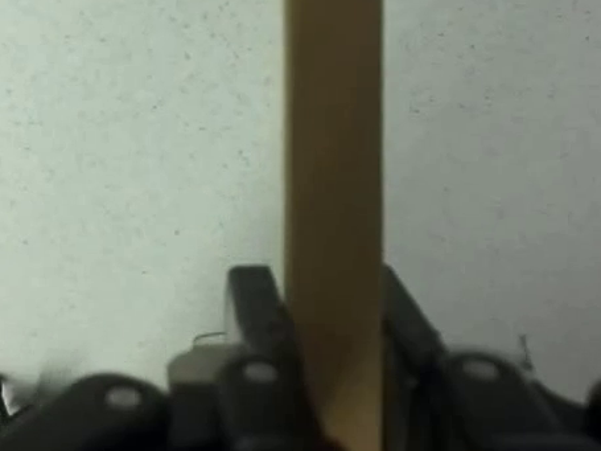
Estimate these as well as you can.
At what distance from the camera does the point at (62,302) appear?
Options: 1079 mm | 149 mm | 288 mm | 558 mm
558 mm
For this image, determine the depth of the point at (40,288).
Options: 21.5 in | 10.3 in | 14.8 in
21.5 in
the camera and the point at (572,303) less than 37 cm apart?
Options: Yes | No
No
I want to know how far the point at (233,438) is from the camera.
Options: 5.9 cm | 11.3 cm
11.3 cm
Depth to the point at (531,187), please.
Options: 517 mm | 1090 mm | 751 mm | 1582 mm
517 mm
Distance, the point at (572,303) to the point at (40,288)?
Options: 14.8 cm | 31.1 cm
31.1 cm
